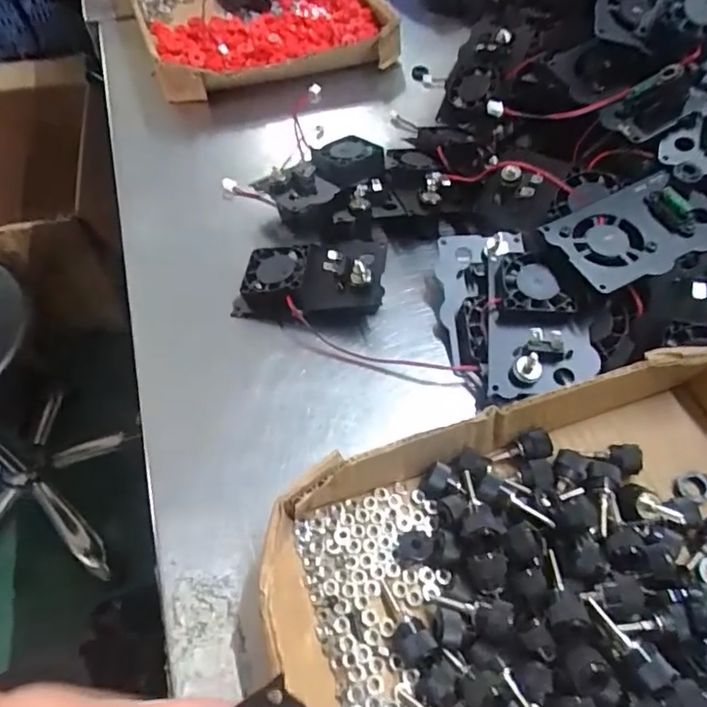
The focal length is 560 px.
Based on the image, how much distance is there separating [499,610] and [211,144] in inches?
16.92

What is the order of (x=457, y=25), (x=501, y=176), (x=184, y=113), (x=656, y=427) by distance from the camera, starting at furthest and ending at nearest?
(x=457, y=25) > (x=184, y=113) > (x=501, y=176) > (x=656, y=427)

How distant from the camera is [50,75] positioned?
1262mm

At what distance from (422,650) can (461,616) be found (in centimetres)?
2.2

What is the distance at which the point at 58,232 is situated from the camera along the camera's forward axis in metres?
1.039

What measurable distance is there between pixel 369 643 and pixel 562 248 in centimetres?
21.5

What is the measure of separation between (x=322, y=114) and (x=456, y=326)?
0.256 m

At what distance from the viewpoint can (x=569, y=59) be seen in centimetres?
35.5

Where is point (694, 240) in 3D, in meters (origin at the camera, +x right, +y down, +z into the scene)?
(0.179, -0.059, 0.293)

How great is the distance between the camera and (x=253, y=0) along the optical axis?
52.5cm

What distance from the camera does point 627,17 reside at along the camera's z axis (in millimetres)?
325

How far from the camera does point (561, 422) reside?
281 mm

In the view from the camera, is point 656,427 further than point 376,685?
Yes

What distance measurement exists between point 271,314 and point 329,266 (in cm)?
4.5

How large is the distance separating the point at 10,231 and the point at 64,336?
23.8cm

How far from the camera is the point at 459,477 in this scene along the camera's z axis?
10.37 inches

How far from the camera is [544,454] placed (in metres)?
0.269

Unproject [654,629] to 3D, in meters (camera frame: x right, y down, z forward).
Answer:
(0.119, 0.109, 0.221)

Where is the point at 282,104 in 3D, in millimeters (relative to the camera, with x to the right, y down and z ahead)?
(-61, -213, 479)

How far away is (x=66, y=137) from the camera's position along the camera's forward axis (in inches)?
44.22

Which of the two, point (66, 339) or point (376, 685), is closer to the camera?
point (376, 685)

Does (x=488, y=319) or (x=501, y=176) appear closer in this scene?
(x=488, y=319)

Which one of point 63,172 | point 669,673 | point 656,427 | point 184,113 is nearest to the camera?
point 669,673
